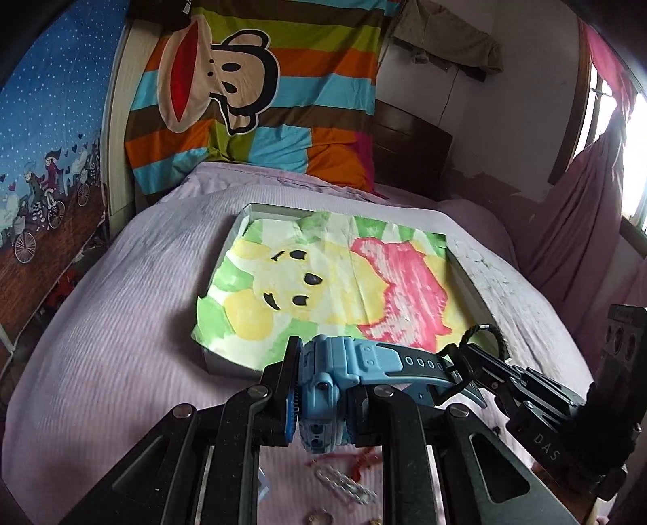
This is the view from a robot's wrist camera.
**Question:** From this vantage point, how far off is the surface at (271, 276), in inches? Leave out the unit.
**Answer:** 11.4

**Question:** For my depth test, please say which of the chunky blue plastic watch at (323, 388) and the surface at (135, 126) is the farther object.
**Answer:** surface at (135, 126)

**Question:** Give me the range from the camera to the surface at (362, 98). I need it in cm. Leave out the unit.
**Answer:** 111.4

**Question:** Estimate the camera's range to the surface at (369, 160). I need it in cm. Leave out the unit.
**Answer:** 130.9

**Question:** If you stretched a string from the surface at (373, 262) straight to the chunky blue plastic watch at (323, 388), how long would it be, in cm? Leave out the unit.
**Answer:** 29.3

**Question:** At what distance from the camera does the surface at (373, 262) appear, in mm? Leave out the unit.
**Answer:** 357

